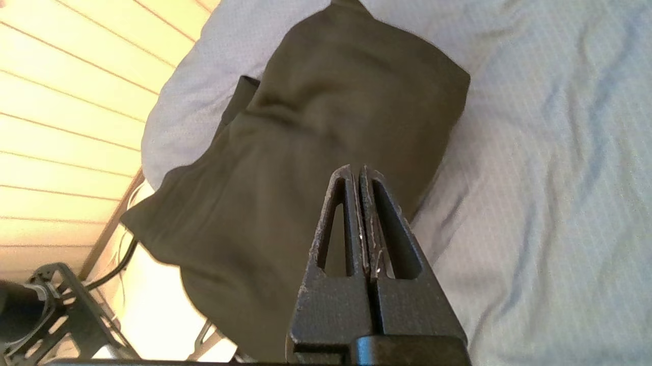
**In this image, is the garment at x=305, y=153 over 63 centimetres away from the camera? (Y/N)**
N.

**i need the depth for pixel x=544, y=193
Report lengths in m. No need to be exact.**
0.28 metres.

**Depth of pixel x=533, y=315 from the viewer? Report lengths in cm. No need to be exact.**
27 centimetres.

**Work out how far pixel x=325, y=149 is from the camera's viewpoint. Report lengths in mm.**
273 millimetres.

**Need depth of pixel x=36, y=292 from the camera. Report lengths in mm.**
516 millimetres.

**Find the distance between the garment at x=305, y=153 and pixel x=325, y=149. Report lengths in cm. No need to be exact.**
2 centimetres.

